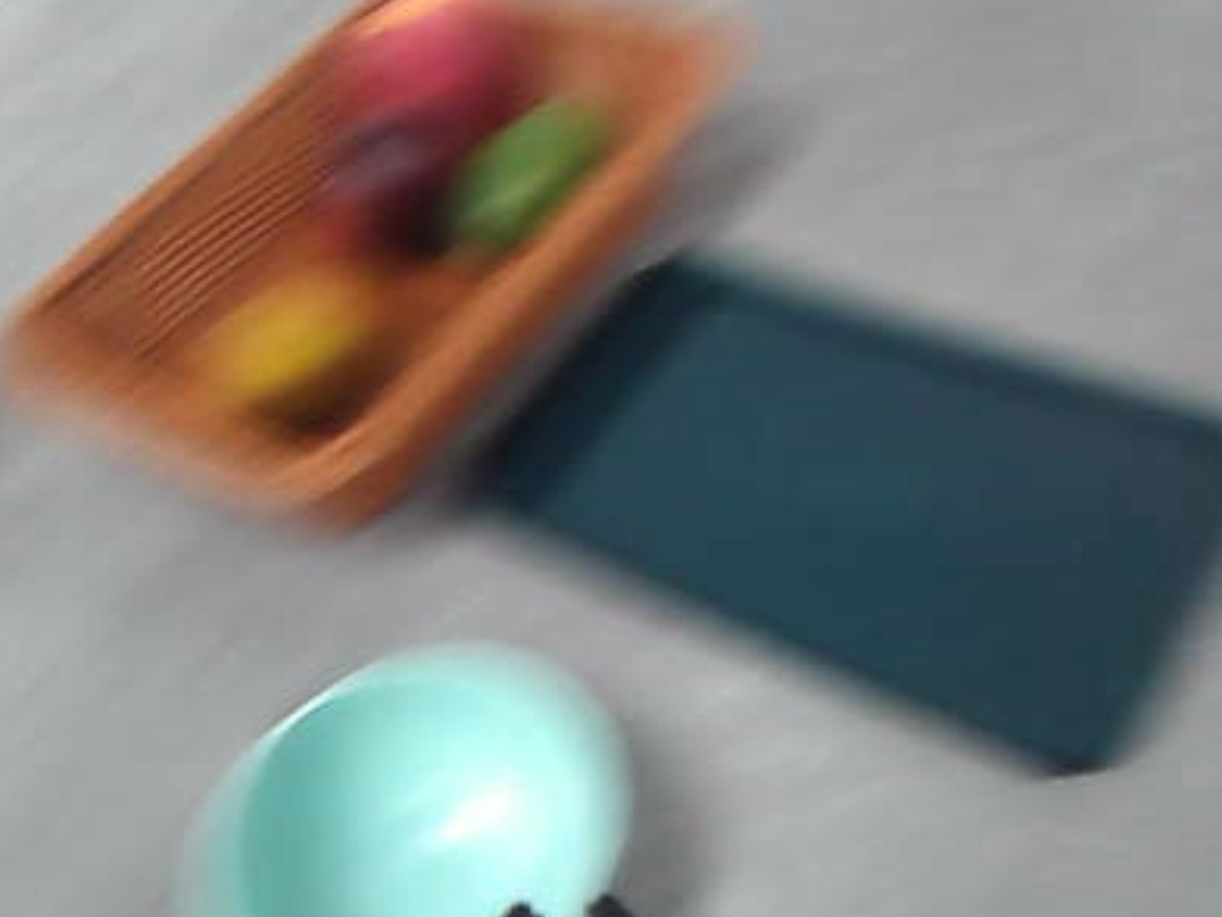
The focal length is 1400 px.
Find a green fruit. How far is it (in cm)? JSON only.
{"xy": [515, 179], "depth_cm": 57.5}
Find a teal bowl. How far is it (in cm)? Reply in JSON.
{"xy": [447, 787], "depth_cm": 46.7}
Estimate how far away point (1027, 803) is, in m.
0.44
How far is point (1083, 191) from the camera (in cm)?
60.2
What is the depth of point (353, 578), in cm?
54.3
